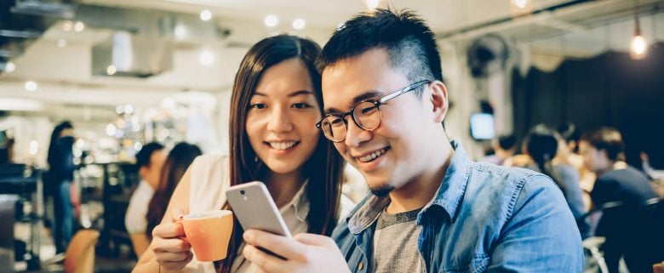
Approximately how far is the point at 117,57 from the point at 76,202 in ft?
7.48

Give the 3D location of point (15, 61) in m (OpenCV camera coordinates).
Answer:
(-5.01, -1.19, 8.50)

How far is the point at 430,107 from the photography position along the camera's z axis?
1.22m

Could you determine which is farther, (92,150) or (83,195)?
(92,150)

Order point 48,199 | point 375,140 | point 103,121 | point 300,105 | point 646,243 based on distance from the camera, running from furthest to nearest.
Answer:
point 103,121 → point 48,199 → point 646,243 → point 300,105 → point 375,140

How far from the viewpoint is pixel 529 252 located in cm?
99

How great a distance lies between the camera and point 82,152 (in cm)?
801

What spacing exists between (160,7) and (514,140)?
4544 mm

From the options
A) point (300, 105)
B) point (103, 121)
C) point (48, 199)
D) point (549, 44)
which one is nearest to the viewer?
point (300, 105)

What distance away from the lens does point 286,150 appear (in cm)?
144

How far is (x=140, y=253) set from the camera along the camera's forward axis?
318 cm

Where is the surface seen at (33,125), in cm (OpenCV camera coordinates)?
(-584, -22, 1050)

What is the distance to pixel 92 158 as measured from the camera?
343 inches

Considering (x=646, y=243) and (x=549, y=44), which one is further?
(x=549, y=44)

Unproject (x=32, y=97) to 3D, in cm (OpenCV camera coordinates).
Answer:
(-573, -75, 1028)

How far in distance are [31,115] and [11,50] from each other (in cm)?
517

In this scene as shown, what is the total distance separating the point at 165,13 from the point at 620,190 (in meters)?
5.22

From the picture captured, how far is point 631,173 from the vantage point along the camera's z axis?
4188 millimetres

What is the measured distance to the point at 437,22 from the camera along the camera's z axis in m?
8.07

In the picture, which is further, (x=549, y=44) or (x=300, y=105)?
(x=549, y=44)

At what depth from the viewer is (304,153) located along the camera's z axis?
1.46 m

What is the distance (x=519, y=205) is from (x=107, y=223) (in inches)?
190

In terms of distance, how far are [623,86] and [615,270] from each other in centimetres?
530
